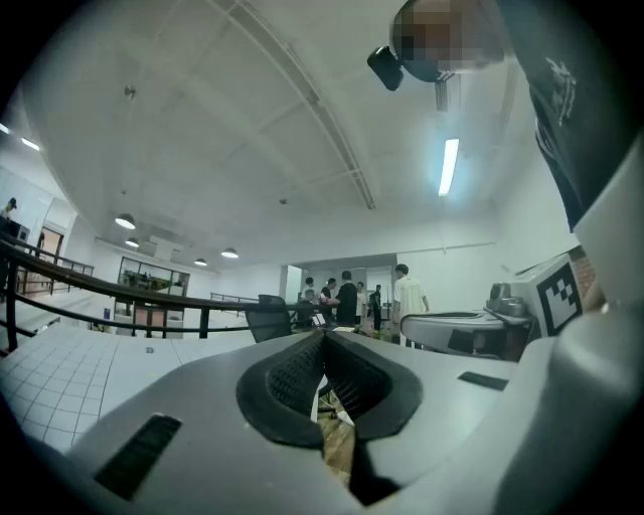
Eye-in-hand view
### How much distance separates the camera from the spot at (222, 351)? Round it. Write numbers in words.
two feet

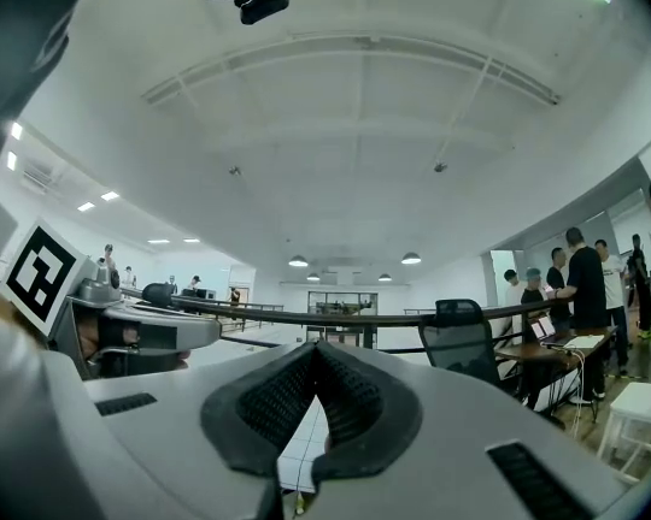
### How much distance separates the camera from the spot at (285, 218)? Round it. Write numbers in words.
fifteen feet

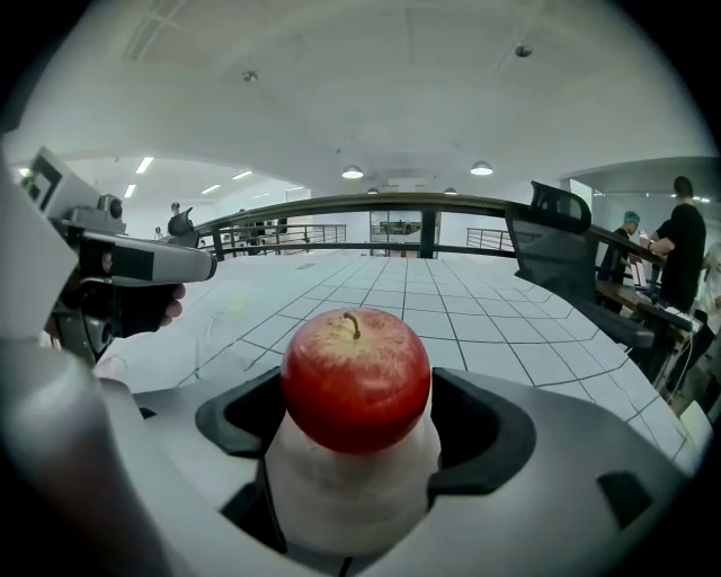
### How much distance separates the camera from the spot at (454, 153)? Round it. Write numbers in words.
twelve feet

